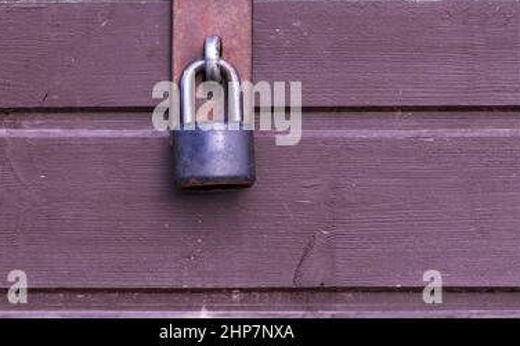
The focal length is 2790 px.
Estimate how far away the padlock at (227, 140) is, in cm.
177.4
